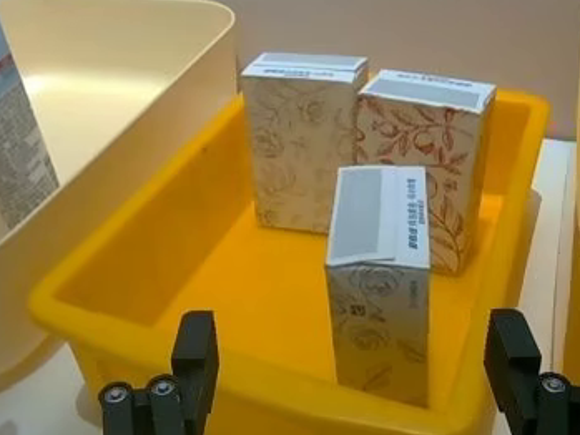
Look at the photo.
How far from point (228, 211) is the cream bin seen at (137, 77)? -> Straight line: 23.4 centimeters.
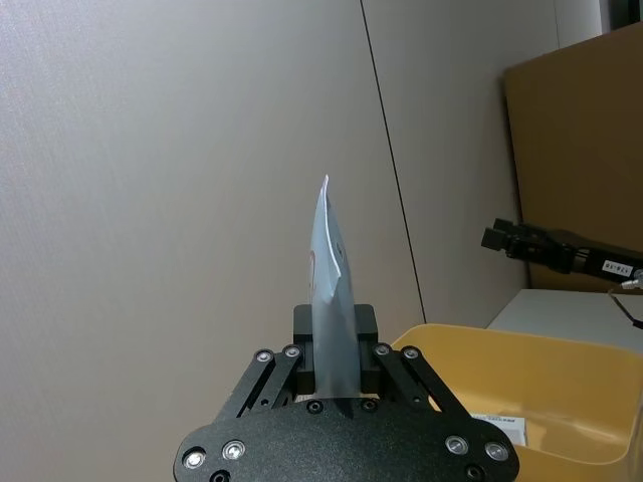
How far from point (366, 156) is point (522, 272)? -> Straight line: 61.7 centimeters.
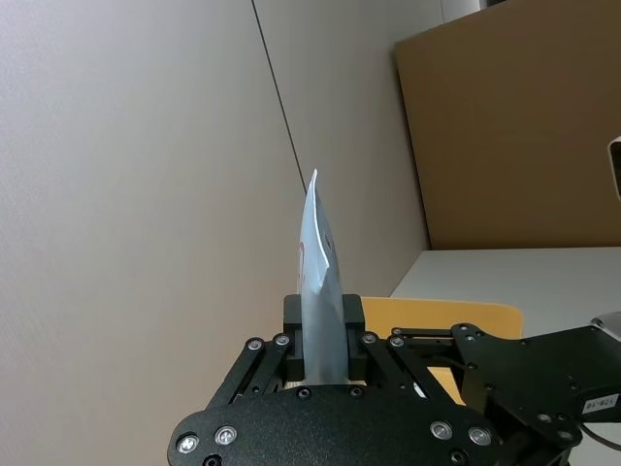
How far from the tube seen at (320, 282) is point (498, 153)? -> Straight line: 79.4 centimeters.
